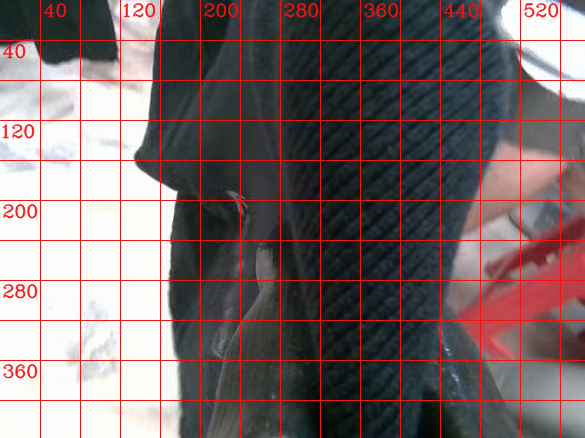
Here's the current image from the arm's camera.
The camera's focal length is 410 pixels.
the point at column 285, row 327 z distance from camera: 6.0 centimeters.
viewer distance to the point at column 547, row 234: 96.6 centimeters.
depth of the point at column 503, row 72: 6.1 centimeters.
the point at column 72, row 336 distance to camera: 80.7 centimeters.
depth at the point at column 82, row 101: 111.9 centimeters.
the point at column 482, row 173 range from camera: 5.9 centimeters.
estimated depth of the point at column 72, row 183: 98.7 centimeters.
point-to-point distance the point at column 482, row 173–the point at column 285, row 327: 3.7 centimeters.
